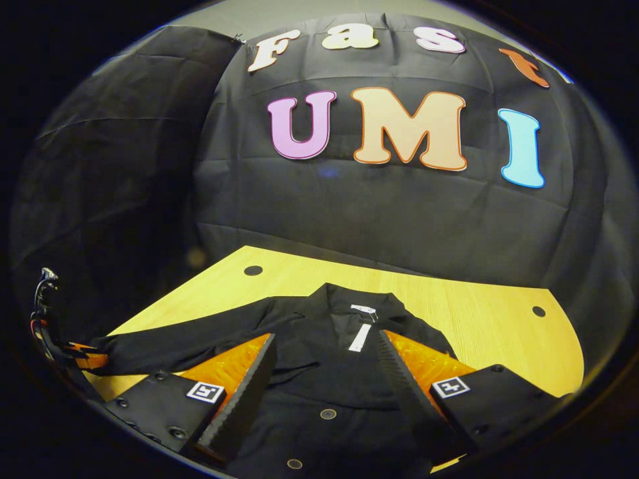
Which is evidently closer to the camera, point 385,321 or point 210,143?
point 385,321

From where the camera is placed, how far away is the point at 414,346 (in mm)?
111

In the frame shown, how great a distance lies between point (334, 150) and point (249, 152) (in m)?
0.415

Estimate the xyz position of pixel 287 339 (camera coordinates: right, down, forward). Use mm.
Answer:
(-55, 194, 340)

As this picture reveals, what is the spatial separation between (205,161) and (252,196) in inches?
15.20

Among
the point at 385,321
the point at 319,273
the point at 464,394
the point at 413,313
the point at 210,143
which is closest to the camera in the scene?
the point at 464,394

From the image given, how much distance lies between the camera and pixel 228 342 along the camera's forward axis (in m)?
0.312

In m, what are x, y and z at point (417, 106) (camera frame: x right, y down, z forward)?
(0.307, -0.495, 0.532)

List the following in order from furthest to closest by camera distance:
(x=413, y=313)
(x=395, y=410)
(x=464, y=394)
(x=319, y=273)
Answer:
(x=319, y=273), (x=413, y=313), (x=395, y=410), (x=464, y=394)

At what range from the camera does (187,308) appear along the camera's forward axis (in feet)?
1.368

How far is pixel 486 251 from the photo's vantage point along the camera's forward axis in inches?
22.41

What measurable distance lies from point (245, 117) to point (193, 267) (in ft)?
3.266

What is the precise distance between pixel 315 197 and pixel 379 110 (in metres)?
0.440

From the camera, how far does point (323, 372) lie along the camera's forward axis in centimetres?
27.3

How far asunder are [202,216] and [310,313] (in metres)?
1.029

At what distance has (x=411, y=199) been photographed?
0.666 m

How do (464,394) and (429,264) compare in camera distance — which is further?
(429,264)

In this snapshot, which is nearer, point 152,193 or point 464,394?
point 464,394

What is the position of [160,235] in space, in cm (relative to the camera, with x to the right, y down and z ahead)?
(-80.2, -4.6, 90.1)

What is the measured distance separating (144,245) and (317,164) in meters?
0.888

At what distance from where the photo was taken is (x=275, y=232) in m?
0.956

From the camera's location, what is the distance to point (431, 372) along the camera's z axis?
7.9 cm

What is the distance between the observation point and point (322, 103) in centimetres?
67.4
